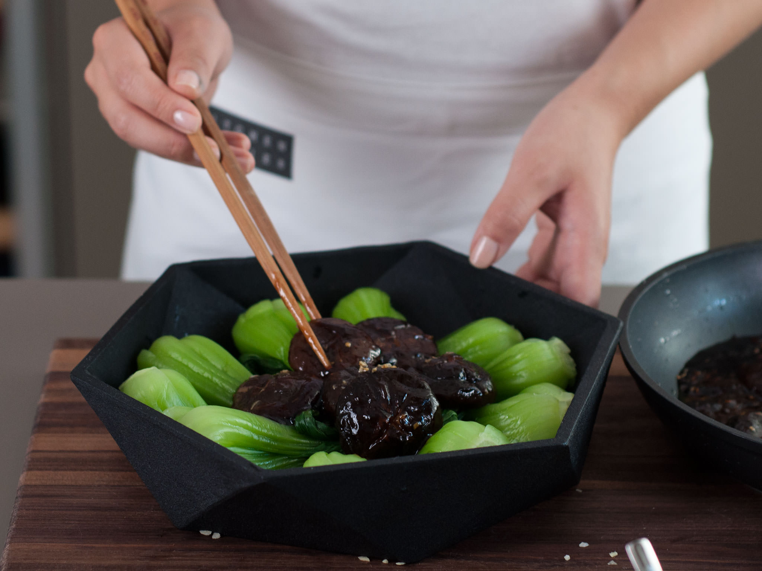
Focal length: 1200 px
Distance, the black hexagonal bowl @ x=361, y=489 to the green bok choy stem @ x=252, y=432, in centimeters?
~7.8cm
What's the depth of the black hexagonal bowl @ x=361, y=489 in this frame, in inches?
~23.0in
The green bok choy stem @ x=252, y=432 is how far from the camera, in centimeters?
~63.2cm
